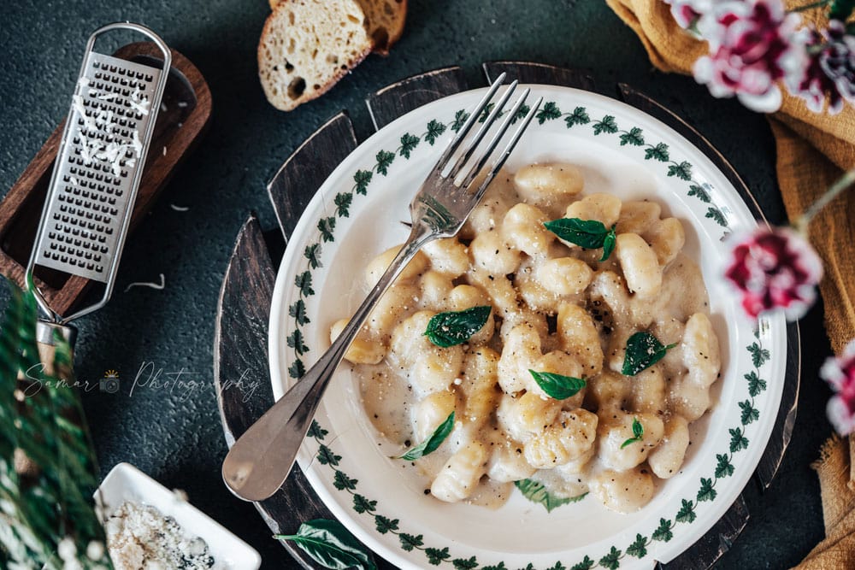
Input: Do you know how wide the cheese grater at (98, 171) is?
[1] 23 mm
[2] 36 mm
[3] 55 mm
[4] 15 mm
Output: [2]
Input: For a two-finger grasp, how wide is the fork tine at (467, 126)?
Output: 4 mm
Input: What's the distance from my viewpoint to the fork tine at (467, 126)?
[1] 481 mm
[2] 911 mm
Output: [1]
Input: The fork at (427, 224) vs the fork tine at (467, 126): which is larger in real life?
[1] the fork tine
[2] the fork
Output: [2]
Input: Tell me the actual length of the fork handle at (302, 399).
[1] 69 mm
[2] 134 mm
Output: [2]
